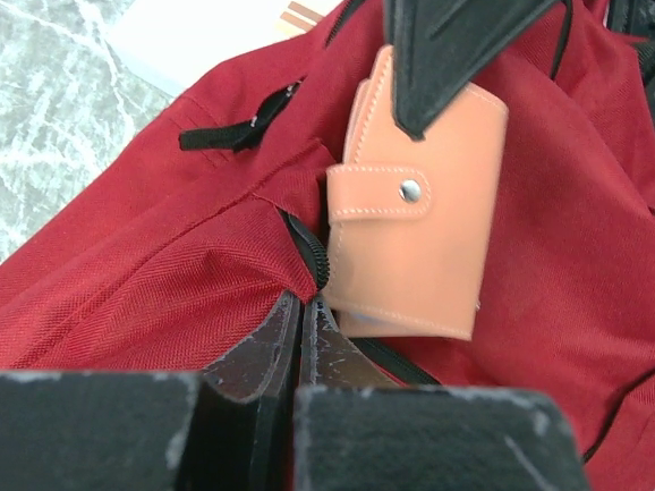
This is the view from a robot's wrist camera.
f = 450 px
hey which is further back, the wallet at pixel (417, 235) or the black zipper at pixel (309, 257)
Reply in plain English.
The wallet, it's more distant.

What's the distance to the surface at (102, 100) from the camera position? Round it. Reply in plain English.
The surface at (102, 100) sits about 14 inches away.

Depth check: is the surface at (61, 54) in front of the surface at (520, 221) from the camera's point of view? Reply YES or NO.
NO

Please give distance of the black zipper at pixel (309, 257) from the wallet at pixel (417, 235). Round it. Reply in plain English.
Approximately 2 inches.

camera distance: the surface at (602, 47) less than the surface at (232, 170)? Reply YES or NO.
NO

I want to know how far the surface at (603, 54) is from the camera. Round it. Reply in plain English.
10 inches or so.

Give me the range from the camera to the surface at (289, 220). Round it. Reply in plain English.
Close to 6 inches.

how far is it the surface at (61, 54) to the surface at (289, 220)
Round it. Reply in plain English.
I get 13 inches.

